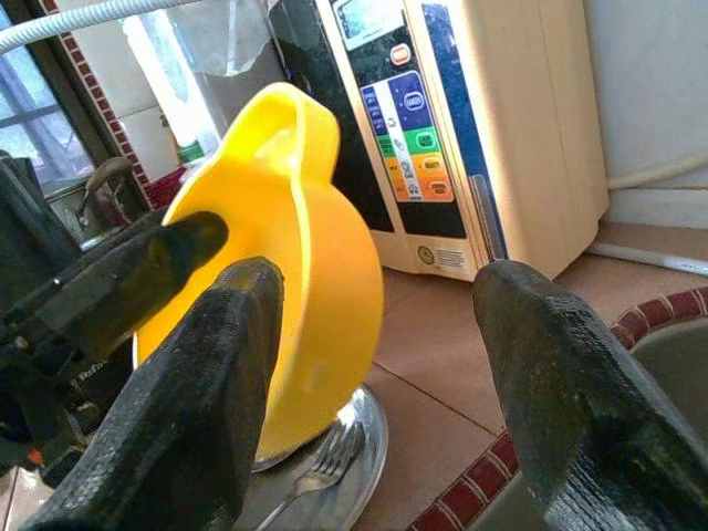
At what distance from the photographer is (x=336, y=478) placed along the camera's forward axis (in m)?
0.265

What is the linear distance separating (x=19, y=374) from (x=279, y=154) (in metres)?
0.122

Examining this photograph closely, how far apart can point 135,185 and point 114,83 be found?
26.9 cm

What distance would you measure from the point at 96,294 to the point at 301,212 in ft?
0.297

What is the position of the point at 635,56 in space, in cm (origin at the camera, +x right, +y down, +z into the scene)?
(22.1, -15.7, 34.1)

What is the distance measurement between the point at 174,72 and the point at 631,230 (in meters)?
0.459

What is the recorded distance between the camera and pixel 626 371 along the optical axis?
0.061 metres

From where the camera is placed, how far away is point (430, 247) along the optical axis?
38.4 centimetres

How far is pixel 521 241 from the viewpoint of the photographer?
1.033 feet

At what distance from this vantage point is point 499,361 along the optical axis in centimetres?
8.8

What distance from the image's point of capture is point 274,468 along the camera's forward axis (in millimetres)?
298

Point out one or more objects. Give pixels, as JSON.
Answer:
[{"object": "water machine", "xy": [465, 123]}]

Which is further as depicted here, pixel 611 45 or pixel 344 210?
pixel 611 45

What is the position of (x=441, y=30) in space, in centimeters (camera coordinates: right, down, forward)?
(5.7, -14.3, 27.6)

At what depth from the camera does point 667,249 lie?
350 millimetres

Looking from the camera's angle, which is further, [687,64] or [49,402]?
[687,64]

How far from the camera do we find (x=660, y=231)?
0.372m

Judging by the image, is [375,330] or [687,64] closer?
[375,330]
